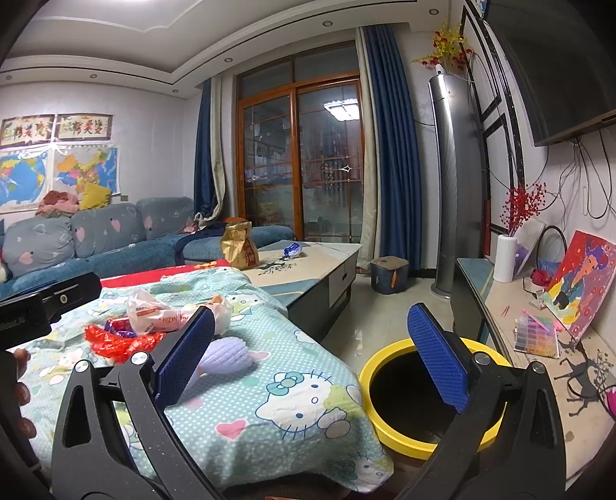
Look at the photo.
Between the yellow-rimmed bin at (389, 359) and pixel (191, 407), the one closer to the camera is pixel (191, 407).
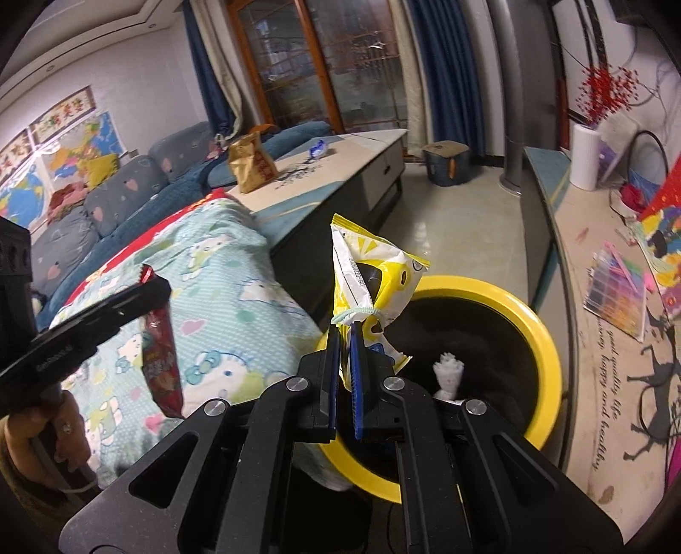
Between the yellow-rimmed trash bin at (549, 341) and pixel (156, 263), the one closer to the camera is the yellow-rimmed trash bin at (549, 341).
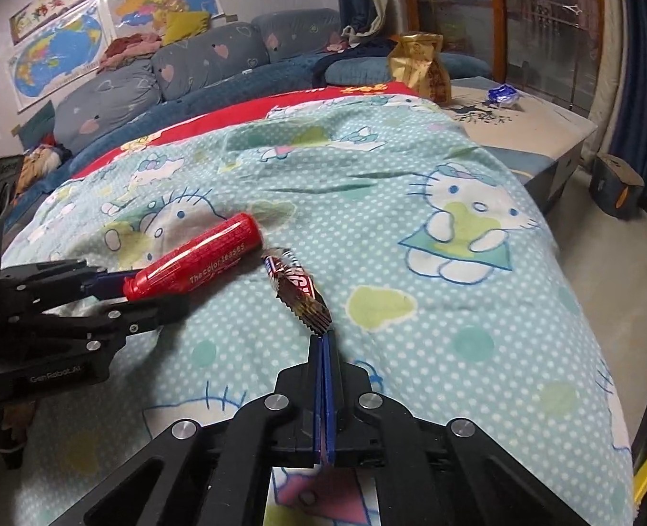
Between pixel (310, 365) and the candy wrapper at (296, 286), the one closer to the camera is pixel (310, 365).
